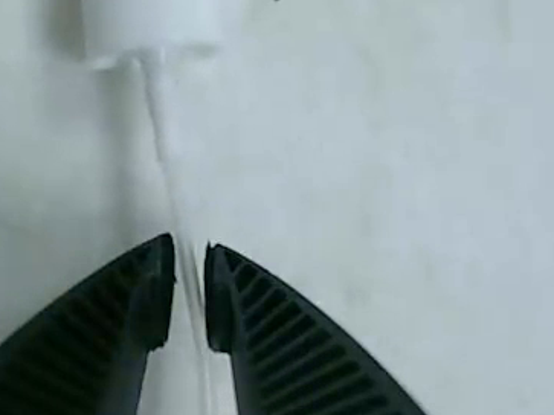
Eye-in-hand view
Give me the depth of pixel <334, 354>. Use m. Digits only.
0.105
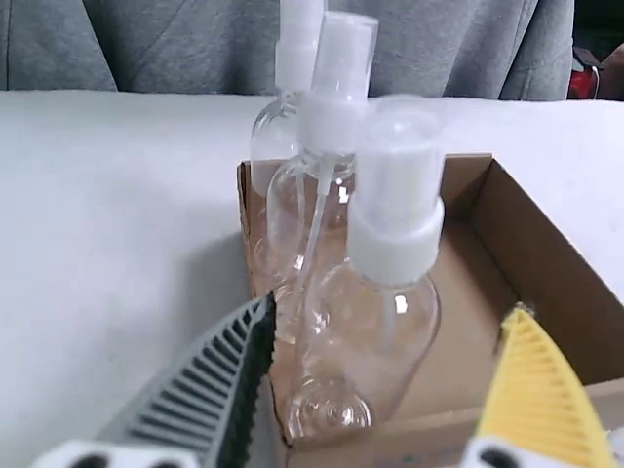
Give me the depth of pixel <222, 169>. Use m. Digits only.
0.336
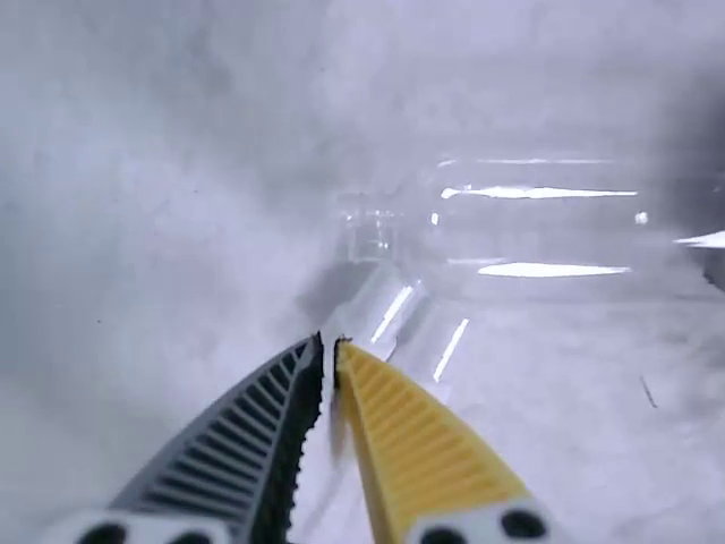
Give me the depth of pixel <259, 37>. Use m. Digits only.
0.141
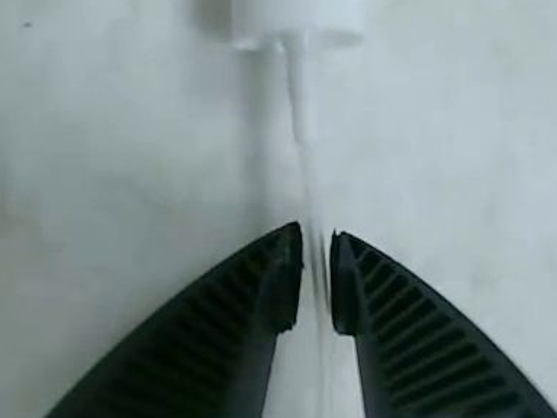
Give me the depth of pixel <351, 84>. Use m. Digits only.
0.137
